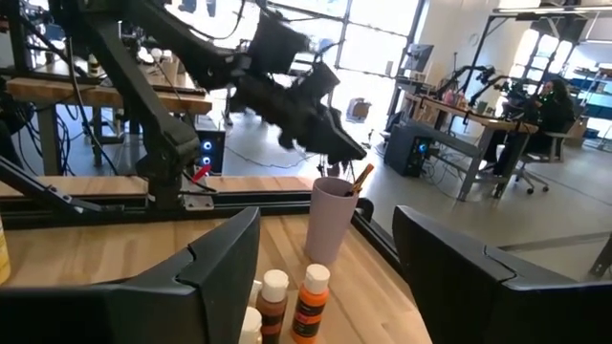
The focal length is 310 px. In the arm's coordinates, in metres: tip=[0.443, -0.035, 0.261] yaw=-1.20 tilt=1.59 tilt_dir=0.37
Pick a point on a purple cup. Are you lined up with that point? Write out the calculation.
Purple cup: pixel (330, 220)
Going straight down, the gripper lands: below the picture
Error right in the picture ≈ 0.054 m
Error up in the picture ≈ 0.341 m
Picture right, in the arm's axes = (cos(yaw), sin(yaw)) = (cos(-1.20), sin(-1.20)) = (0.362, -0.932)
Picture up, in the arm's axes = (-sin(yaw), cos(yaw)) = (0.932, 0.362)
Move = error right · picture right + error up · picture up = 0.054 · (0.362, -0.932) + 0.341 · (0.932, 0.362) = (0.337, 0.073) m
New position = tip + move = (0.443, -0.035) + (0.337, 0.073) = (0.780, 0.038) m
Distance to move = √(0.337² + 0.073²) = 0.345 m
Lined up (within 0.02 m)? 0.345 ≥ 0.02, so no
